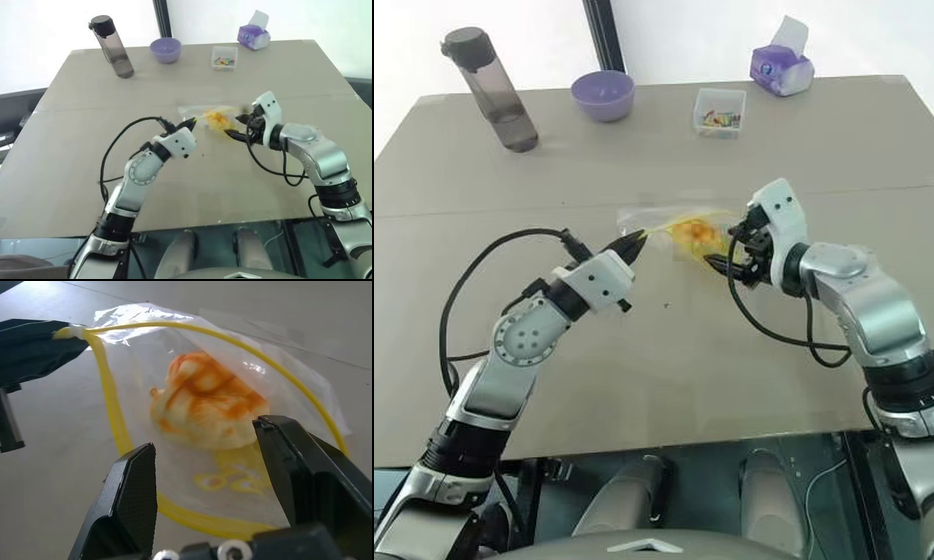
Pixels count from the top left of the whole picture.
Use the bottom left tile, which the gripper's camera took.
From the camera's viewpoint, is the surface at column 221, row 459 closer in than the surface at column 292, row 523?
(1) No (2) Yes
(1)
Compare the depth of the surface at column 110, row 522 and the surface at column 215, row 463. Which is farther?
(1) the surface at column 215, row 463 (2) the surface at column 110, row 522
(1)
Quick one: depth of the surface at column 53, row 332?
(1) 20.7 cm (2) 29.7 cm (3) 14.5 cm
(3)
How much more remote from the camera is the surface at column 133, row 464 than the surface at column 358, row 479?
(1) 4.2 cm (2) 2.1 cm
(2)
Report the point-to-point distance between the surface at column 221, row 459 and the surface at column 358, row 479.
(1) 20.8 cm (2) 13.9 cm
(2)
